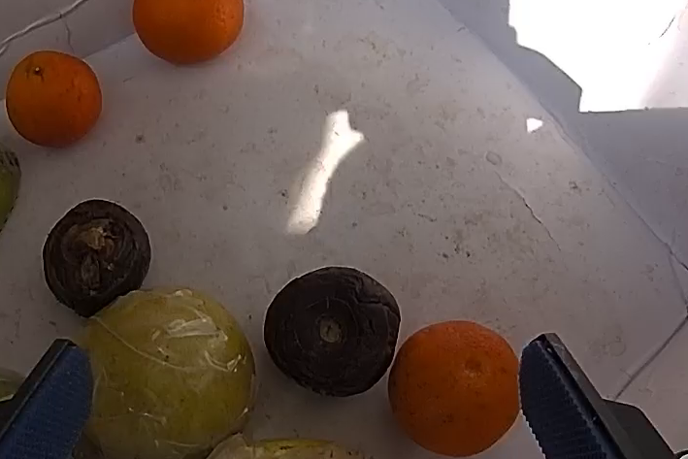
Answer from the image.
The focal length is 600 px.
(1) Suppose a fan blew on the orange near (x=452, y=374) from the side that faces the centre of the picture. Which way would it get pushed, left or right?
Solution: right
(2) Counting objects from the left edge of the photo, would the green fruit near (x=172, y=360) be counted before the orange near (x=452, y=374)?
Solution: yes
(3) If every pixel's x is replaced by image width minus x, does the green fruit near (x=172, y=360) then sit to the right or left of the dark fruit near (x=334, y=321)?
Solution: right
